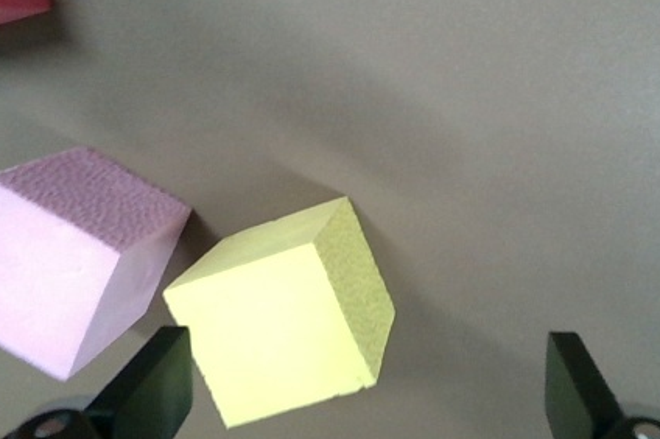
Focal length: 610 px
Which sideways nudge to the yellow block near (284, 305) is the risky one with the pink block near (69, 240) nearby, right or left from the camera's view?
A: left B: right
A: left

Suppose an object were set at the exact midpoint of the yellow block near (284, 305) and the pink block near (69, 240). Would it show up left of the yellow block near (284, 305) in the image?
A: yes B: no
A: yes

